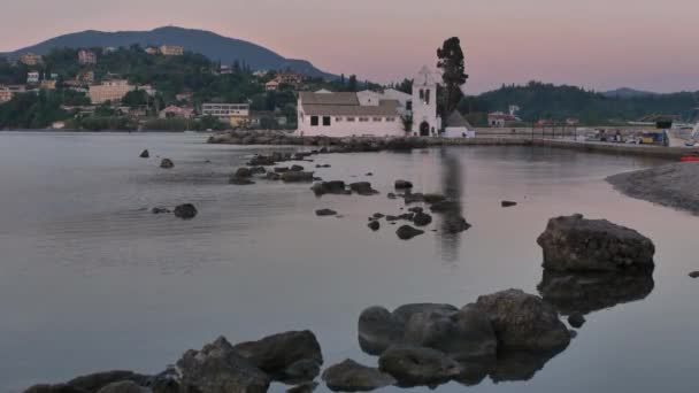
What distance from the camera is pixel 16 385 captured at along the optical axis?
1021 cm

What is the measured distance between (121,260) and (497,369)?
10.9 m

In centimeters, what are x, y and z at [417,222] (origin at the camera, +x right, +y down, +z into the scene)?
(214, 81, 2352)

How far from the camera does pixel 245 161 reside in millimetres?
59438

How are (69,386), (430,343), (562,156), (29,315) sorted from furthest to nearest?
(562,156) → (29,315) → (430,343) → (69,386)

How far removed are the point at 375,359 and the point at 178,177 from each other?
3496 centimetres

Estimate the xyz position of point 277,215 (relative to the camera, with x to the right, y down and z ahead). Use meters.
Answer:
(-2.51, 0.66, 26.30)

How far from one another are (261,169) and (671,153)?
1201 inches

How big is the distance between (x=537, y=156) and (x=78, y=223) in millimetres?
50045

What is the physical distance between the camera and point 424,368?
33.7 ft

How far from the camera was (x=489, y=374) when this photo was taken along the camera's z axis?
34.6 feet

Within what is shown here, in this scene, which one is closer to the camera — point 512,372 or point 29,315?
point 512,372

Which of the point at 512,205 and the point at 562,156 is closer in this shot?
the point at 512,205

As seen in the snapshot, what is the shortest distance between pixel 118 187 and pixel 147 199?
654cm

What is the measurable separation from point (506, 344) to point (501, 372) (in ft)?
2.94

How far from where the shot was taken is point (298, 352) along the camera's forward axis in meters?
10.7

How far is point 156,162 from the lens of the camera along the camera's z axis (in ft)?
200

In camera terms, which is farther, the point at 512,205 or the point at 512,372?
the point at 512,205

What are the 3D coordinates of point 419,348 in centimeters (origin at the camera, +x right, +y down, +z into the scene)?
(97, 213, 1054)

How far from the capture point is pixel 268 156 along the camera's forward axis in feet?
187

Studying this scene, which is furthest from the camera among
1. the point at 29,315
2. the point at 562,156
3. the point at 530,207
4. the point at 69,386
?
the point at 562,156

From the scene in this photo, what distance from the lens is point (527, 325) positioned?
38.1ft

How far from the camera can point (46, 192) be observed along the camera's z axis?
121 ft
